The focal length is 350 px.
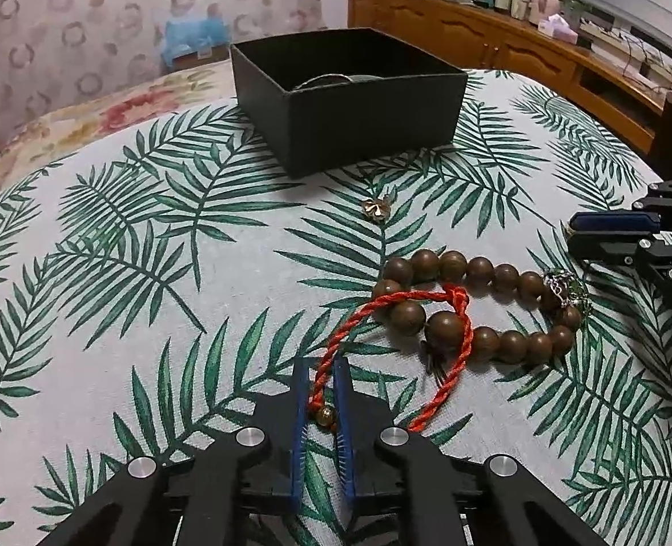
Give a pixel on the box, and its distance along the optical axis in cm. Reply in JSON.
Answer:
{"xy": [350, 104], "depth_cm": 17.7}

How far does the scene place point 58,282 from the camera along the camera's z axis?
152mm

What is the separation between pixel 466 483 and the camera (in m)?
0.066

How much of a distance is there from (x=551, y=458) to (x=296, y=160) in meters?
0.195

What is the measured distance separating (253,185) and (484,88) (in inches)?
11.16

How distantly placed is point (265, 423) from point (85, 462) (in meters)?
0.089

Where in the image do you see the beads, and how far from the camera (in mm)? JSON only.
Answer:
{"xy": [482, 292], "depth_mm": 156}

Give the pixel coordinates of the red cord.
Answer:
[379, 304]

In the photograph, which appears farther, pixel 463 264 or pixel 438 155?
pixel 438 155

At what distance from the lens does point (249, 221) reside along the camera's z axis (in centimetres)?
18.0

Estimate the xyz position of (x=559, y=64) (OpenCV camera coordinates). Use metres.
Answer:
(0.826, -0.768, 0.926)

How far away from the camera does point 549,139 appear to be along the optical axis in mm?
264

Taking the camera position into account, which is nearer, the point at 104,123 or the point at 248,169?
the point at 248,169

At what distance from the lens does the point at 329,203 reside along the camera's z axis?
0.190 meters

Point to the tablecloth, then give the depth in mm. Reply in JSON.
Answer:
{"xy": [151, 292], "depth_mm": 151}

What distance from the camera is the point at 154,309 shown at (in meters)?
0.145

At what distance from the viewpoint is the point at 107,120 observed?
86.5 cm

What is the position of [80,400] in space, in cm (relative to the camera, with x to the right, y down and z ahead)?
(-10.9, 5.4, 11.5)

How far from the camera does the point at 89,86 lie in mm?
1373

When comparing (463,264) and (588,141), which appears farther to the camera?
(588,141)

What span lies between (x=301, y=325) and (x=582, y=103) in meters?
1.354
